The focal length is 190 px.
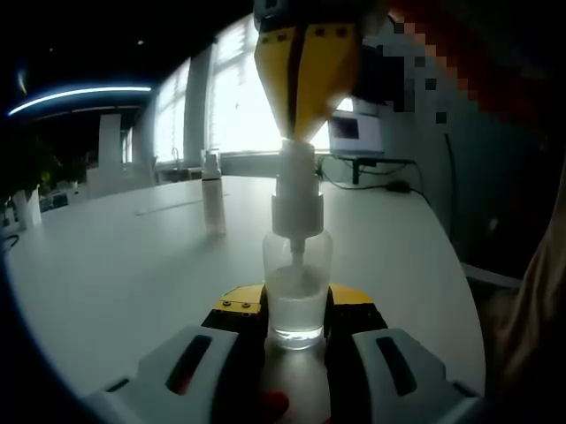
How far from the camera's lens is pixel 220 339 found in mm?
51

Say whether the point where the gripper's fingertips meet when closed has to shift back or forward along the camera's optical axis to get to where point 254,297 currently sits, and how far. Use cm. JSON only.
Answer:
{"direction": "back", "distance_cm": 4.0}

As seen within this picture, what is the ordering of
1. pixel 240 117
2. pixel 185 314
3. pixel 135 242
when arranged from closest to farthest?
pixel 185 314
pixel 135 242
pixel 240 117

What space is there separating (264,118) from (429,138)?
1336 mm

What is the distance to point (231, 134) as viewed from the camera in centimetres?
181.1

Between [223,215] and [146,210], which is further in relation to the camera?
[146,210]

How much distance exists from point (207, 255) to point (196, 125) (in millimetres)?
2426

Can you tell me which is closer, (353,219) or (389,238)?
(389,238)

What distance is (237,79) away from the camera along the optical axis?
163.5 cm

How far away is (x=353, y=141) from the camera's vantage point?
89.1 centimetres

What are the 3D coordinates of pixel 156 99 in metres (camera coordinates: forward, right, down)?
(2.714, -2.743, -2.202)

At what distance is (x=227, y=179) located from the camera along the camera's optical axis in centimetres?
96.6

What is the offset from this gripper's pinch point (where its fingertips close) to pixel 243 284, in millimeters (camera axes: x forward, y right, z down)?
(23, -35, 18)

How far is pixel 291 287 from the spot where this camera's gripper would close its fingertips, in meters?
0.048

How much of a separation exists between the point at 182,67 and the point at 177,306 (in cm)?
358.7

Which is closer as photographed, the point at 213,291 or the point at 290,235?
the point at 290,235

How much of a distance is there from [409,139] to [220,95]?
1.957 m

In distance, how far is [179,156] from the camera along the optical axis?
2.416 meters

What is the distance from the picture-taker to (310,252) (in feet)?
0.251

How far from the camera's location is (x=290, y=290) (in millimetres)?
79

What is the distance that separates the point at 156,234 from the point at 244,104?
176.2 centimetres

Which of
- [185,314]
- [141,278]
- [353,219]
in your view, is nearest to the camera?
[185,314]

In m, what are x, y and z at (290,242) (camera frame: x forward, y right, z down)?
(0.076, 0.001, 0.015)

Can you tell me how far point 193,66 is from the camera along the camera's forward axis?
6.417 ft

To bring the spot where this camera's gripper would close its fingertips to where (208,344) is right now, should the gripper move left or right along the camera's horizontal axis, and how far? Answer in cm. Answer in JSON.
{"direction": "left", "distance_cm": 2.5}

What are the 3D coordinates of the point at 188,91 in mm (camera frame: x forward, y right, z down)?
(2065, -1430, -1642)

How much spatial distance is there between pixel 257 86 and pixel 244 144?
23.73 inches
